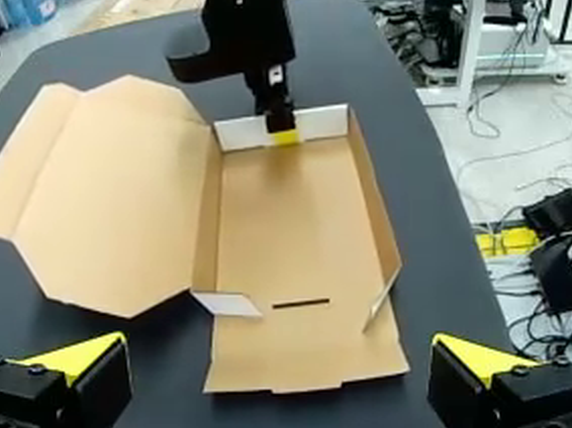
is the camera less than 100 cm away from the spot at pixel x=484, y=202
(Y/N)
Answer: N
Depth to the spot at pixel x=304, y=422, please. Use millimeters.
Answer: Roughly 267 mm.
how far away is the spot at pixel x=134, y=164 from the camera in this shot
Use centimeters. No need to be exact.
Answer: It's about 35 cm away.
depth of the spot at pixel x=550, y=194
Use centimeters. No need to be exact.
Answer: I'd estimate 132 cm.
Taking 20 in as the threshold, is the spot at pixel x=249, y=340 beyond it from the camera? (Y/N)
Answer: N
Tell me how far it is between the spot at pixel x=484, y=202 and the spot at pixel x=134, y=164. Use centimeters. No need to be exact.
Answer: Around 127 cm.
